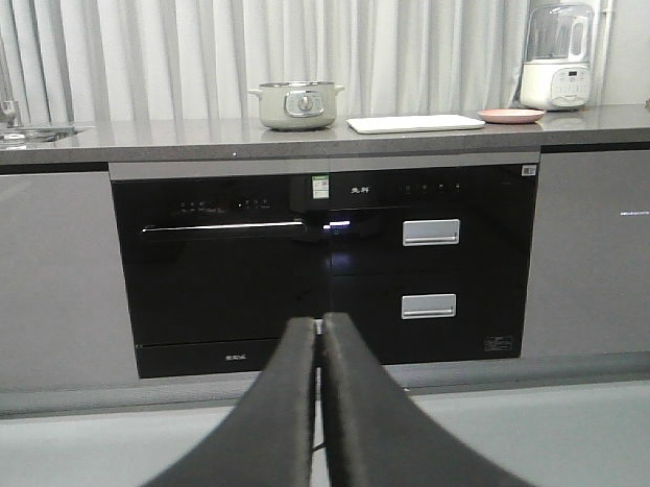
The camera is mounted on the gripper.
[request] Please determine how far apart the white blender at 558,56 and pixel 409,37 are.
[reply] Roughly 0.53 m.
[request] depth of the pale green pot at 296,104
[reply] Roughly 1.49 m.
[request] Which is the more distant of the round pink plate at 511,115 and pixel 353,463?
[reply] The round pink plate at 511,115.
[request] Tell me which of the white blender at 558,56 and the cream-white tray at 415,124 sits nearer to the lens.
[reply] The cream-white tray.
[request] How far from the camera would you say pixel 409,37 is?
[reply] Roughly 1.92 m.
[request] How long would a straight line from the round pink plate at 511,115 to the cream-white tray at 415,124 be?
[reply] Roughly 0.28 m.
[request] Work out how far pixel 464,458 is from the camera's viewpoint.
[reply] Roughly 0.07 m.
